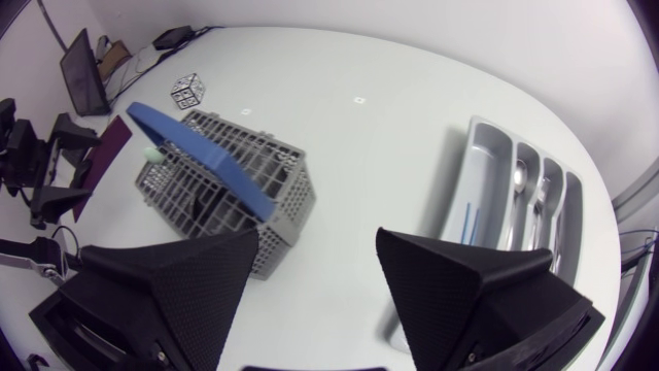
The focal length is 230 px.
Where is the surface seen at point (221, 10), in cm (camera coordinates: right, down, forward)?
(-38.9, -64.6, 70.4)

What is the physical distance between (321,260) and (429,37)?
58.0 cm

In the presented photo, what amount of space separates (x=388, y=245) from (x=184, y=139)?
0.149 m

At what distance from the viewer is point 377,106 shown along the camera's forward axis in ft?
1.388

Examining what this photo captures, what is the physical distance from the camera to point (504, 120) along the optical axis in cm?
37.1

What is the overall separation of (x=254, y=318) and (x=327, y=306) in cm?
10.3

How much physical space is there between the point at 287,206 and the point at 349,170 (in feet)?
0.482

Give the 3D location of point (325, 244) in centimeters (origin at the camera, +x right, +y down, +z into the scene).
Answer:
(0.8, 9.7, 31.1)

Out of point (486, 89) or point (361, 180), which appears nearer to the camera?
point (361, 180)

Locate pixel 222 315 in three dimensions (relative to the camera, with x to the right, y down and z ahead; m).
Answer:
(-0.034, 0.050, 0.067)

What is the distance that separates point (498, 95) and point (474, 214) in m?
0.326

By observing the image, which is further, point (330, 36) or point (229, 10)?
point (229, 10)

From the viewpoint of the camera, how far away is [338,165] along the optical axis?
37.1cm

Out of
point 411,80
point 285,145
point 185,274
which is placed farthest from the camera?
point 411,80

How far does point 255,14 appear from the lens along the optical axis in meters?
0.673

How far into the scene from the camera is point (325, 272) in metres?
0.292

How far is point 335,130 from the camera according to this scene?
407 mm

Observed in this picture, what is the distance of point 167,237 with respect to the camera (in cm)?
34.5

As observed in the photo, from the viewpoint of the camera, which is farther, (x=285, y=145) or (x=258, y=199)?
(x=285, y=145)

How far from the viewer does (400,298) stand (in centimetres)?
8.3

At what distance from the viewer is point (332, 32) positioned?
59.7 cm

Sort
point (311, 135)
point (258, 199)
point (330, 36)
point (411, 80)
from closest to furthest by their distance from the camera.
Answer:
point (258, 199), point (311, 135), point (411, 80), point (330, 36)

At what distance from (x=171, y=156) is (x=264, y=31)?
0.605 meters
